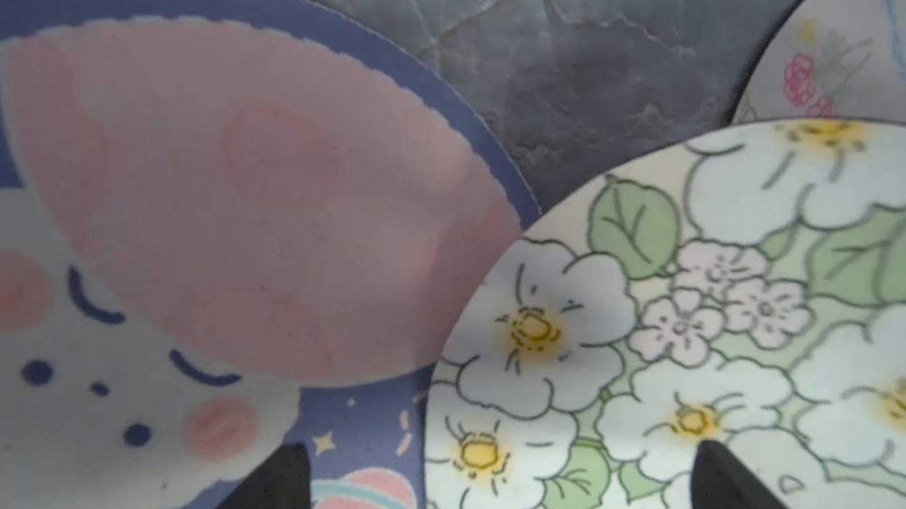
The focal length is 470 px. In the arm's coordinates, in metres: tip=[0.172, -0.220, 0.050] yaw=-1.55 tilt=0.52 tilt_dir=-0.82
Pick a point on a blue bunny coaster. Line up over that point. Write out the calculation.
Blue bunny coaster: pixel (32, 337)
Spot straight below the gripper: (446, 403)
Offset right in the image: about -0.086 m
Offset up in the image: about 0.025 m
Image right, in the arm's axes = (cos(yaw), sin(yaw)) = (cos(-1.55), sin(-1.55)) = (0.021, -1.000)
Image up, in the arm's axes = (-sin(yaw), cos(yaw)) = (1.000, 0.021)
Move = offset right * image right + offset up * image up = -0.086 * (0.021, -1.000) + 0.025 * (1.000, 0.021) = (0.023, 0.087) m
New position = tip + move = (0.172, -0.220) + (0.023, 0.087) = (0.195, -0.133) m
Length of the move = sqrt(0.023^2 + 0.087^2) = 0.090 m
Lined up before the move (within 0.02 m)? 0.090 >= 0.02, so no
